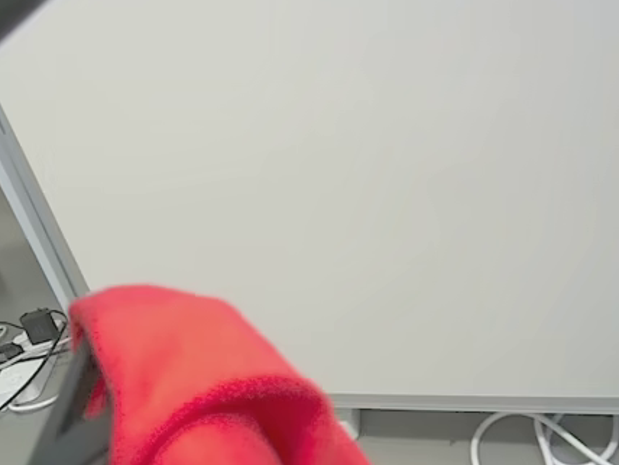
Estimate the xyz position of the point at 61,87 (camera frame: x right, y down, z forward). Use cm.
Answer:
(-27.2, -16.1, 75.7)

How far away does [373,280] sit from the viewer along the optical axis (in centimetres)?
75.1

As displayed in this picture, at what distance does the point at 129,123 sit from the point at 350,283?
0.949 ft

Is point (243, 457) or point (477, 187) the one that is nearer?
point (243, 457)

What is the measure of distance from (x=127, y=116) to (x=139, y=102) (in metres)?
0.023

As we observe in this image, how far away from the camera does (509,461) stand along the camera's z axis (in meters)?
0.791

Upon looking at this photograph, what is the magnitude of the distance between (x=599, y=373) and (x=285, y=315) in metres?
0.309

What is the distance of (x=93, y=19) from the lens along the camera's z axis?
70.4 centimetres

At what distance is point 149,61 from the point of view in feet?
2.319

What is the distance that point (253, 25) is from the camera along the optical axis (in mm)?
658

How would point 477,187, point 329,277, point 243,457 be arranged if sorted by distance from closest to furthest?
point 243,457 → point 477,187 → point 329,277

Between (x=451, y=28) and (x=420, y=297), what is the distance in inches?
10.35

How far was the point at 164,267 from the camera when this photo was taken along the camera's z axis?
83.3 cm

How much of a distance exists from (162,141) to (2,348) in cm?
83.1

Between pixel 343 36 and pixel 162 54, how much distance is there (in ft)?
0.593

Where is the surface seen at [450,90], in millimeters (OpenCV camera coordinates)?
(111, -115, 636)

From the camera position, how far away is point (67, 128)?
78.1cm

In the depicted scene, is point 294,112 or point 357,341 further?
point 357,341

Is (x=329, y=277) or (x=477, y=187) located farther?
(x=329, y=277)

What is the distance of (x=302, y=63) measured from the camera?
0.661m

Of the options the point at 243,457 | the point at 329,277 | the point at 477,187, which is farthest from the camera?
the point at 329,277

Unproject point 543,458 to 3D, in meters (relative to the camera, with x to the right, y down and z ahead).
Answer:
(0.238, 0.236, 0.784)

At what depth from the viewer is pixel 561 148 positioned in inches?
24.90
